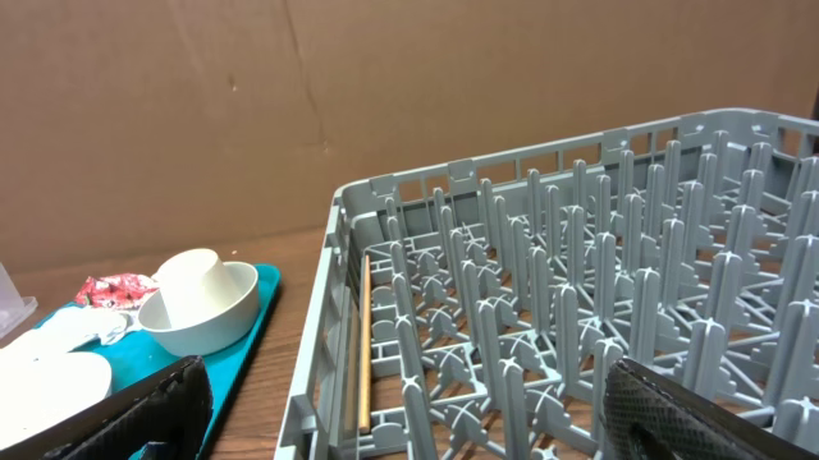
> What's the spacing between the jaw tips and the thin wooden stick at [365, 339] in mm? Number only.
273
